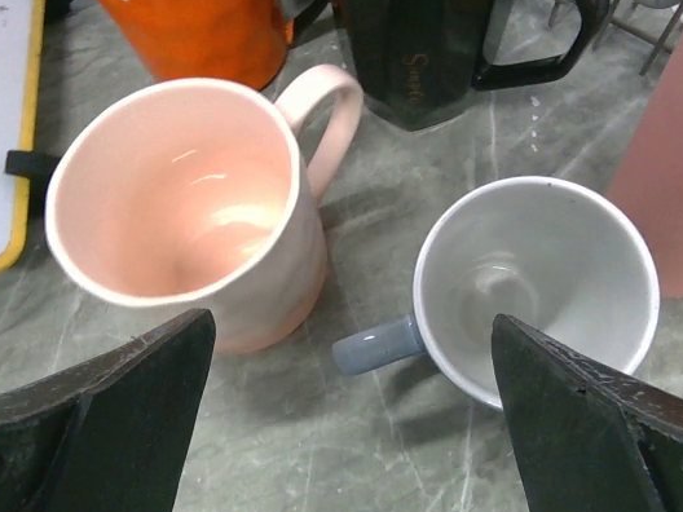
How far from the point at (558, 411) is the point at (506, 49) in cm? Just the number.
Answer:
24.8
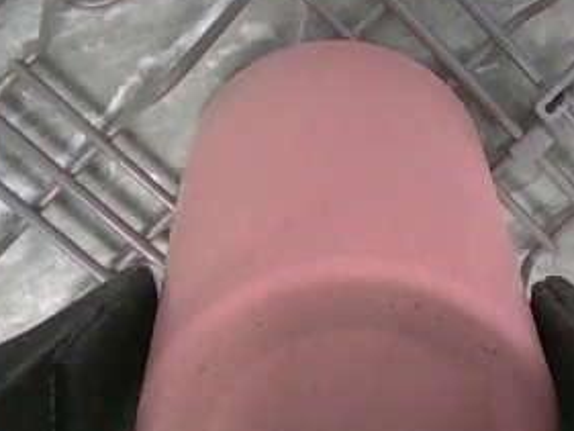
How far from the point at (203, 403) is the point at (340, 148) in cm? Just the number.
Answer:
5.0
